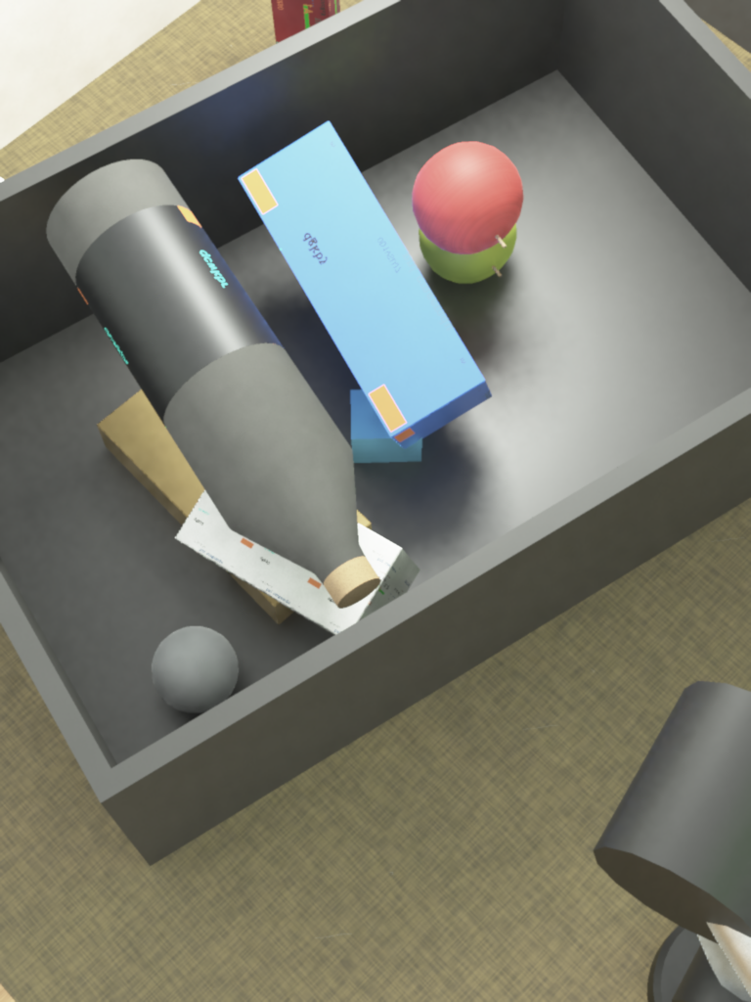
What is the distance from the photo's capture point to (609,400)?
111.4 centimetres

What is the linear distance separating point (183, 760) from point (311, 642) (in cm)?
20.7

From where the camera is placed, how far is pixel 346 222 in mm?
1021

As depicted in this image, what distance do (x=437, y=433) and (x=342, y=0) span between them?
41.6 cm

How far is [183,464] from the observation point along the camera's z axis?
1.061 meters

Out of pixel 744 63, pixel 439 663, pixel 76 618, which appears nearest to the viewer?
pixel 439 663

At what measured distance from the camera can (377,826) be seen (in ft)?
3.254

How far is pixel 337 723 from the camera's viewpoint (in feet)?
3.155

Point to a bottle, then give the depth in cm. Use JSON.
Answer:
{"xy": [213, 371], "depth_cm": 90.5}

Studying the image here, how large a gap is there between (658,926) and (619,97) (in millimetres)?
614

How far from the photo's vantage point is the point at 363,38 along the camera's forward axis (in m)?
1.072

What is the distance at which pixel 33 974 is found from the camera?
0.958 metres

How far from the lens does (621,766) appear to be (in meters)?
1.004

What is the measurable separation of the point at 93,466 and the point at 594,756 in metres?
0.408

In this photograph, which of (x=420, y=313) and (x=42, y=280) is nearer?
(x=420, y=313)

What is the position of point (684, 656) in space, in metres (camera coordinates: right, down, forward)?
(0.208, 0.105, 1.035)

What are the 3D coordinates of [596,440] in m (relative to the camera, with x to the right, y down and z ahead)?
(0.158, -0.043, 1.101)

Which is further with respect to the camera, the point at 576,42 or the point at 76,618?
the point at 576,42
